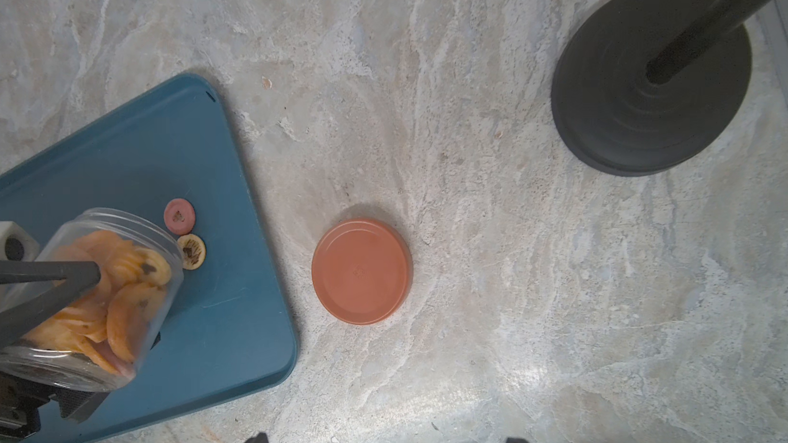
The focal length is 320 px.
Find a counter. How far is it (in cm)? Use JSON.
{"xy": [486, 312], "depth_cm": 26.3}
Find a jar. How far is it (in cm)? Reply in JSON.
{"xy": [103, 284], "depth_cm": 22.7}
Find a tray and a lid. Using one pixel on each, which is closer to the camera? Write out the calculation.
Tray: at (218, 322), depth: about 30.4 cm
Lid: at (361, 269), depth: about 26.4 cm
Depths: 26.4 < 30.4
Closer to the camera: lid
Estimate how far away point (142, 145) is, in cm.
30.6
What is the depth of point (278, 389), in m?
0.303
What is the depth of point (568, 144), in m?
0.239
